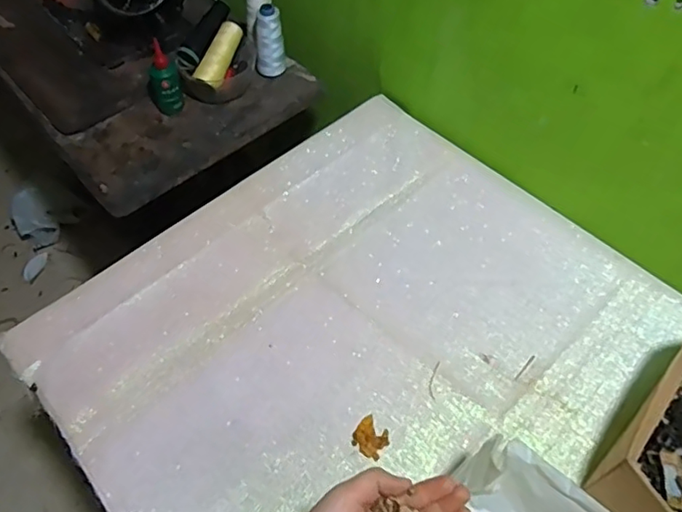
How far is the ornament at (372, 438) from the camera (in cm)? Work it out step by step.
Edge pixels: (357, 423), (384, 449)
Actual size ≈ 3.6 cm
Size in pixels = √((384 − 357)² + (449 − 423)²) = 37 px
Focal length ≈ 570 px
Depth = focal length × actual size / size in pixels = 570 × 3.6 / 37 = 55.5 cm
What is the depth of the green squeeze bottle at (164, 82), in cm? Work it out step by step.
Edge pixels: (154, 38), (171, 115)
Actual size ≈ 11.6 cm
Size in pixels = √((171 − 154)² + (115 − 38)²) = 79 px
Depth = focal length × actual size / size in pixels = 570 × 11.6 / 79 = 83.7 cm
